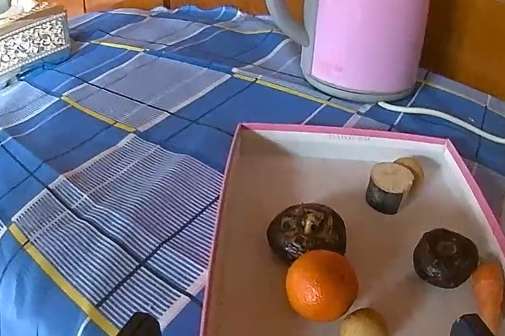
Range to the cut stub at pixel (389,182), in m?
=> about 0.262 m
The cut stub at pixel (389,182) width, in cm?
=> about 2.9 cm
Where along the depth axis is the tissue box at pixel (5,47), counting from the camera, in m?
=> about 0.374 m
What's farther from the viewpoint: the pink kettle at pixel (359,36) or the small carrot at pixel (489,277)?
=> the pink kettle
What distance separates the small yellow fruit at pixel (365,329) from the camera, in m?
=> about 0.175 m
